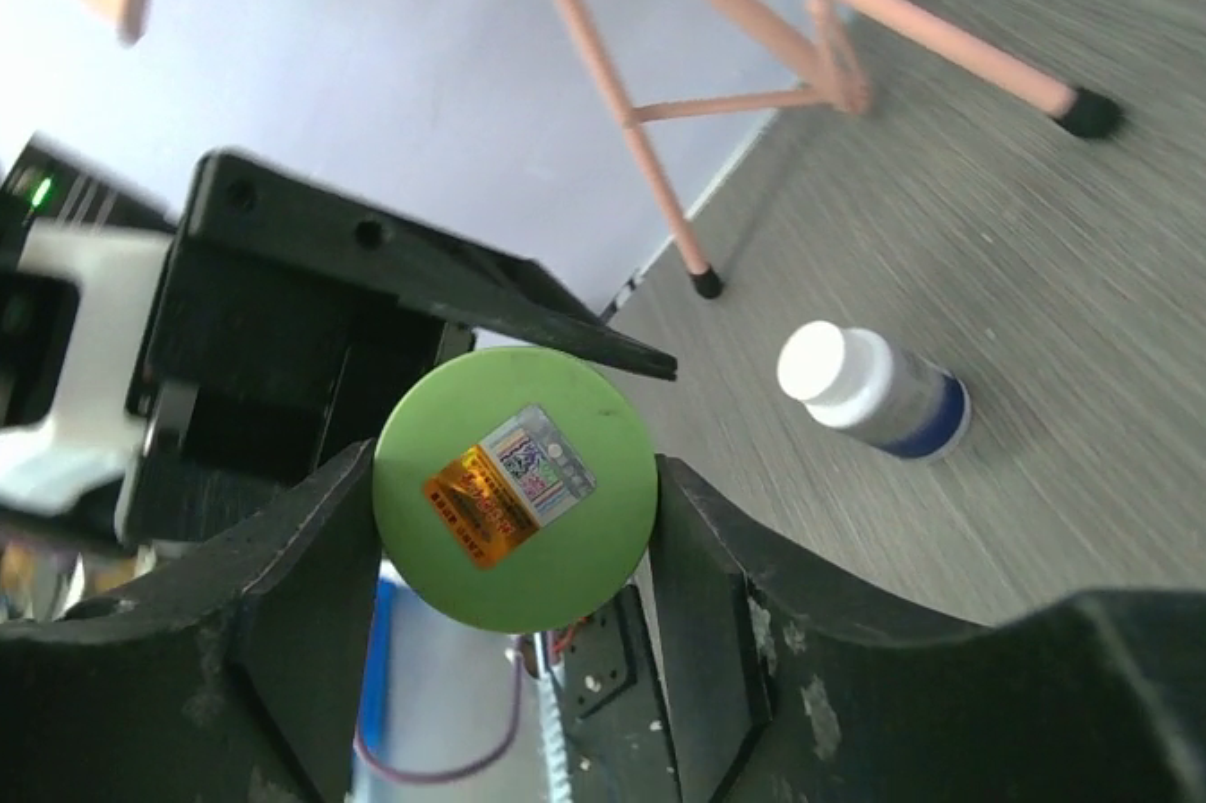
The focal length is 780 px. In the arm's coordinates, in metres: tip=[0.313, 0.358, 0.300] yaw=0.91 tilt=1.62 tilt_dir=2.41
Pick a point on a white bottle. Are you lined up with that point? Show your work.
White bottle: pixel (875, 391)
Where the gripper would land if it went straight down: (1185, 756)
Gap right in the picture: about -0.020 m
Gap up in the picture: about 0.151 m
Picture right, in the arm's axes = (cos(yaw), sin(yaw)) = (cos(0.91), sin(0.91)) = (0.614, 0.790)
Picture up, in the arm's axes = (-sin(yaw), cos(yaw)) = (-0.790, 0.614)
Move = gap right * picture right + gap up * picture up = -0.020 * (0.614, 0.790) + 0.151 * (-0.790, 0.614) = (-0.132, 0.077) m
Target = tip + move = (0.313, 0.358) + (-0.132, 0.077) = (0.181, 0.435) m
Length of the move = sqrt((-0.132)^2 + 0.077^2) = 0.153 m
Lined up (within 0.02 m)? 0.153 >= 0.02, so no
